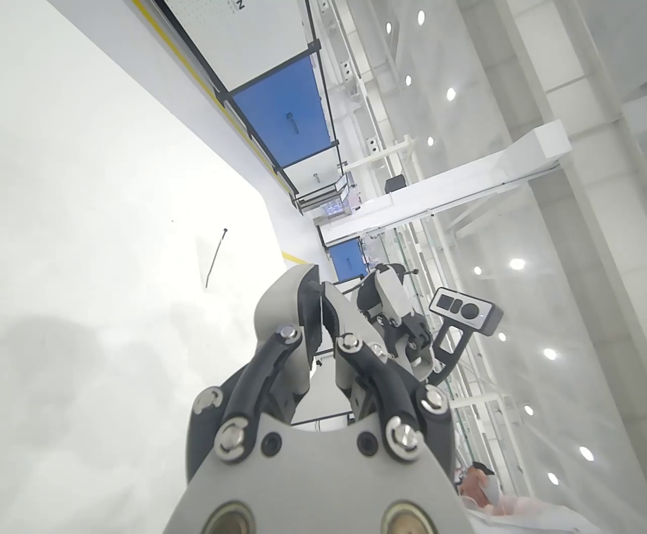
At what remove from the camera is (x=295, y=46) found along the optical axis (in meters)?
1.43

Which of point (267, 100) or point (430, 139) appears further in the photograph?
point (430, 139)

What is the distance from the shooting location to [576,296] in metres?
2.58

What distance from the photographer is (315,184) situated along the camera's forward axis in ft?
8.51

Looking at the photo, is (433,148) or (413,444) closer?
(413,444)

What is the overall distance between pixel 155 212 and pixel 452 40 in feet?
14.84

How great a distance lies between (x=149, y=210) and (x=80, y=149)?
77 mm

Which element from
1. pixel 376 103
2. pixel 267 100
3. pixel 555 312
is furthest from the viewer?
pixel 376 103

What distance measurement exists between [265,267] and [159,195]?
10.36 inches

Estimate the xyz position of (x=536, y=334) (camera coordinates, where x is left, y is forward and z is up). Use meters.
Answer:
(-2.976, 3.084, -0.835)

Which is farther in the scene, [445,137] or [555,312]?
[445,137]

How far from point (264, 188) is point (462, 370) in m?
4.60

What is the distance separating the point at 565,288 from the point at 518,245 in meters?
0.71

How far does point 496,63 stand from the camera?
2.78 metres

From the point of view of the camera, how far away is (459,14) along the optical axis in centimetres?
285.4

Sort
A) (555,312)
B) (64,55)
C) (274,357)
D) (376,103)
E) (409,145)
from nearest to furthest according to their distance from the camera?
(274,357), (64,55), (555,312), (409,145), (376,103)

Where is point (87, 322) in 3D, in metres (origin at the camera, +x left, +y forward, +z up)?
(0.191, 0.187, -0.041)

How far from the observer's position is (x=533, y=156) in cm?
235.7

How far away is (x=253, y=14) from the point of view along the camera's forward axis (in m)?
1.27

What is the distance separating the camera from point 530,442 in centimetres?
358.0

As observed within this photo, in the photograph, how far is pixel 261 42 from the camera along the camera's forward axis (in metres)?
1.38

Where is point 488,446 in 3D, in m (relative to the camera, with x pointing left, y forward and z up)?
(-3.026, 4.021, -3.101)

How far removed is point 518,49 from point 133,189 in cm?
402.5
